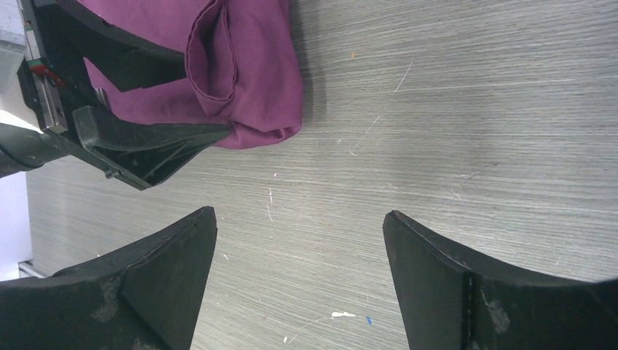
<question>How far does the TCP still need to travel forward to reach the level of the purple cloth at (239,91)? No need to be exact.</question>
<answer>14 cm along the approach axis.</answer>
<question>Would lining up on the purple cloth mean heading right?</question>
<answer>no</answer>
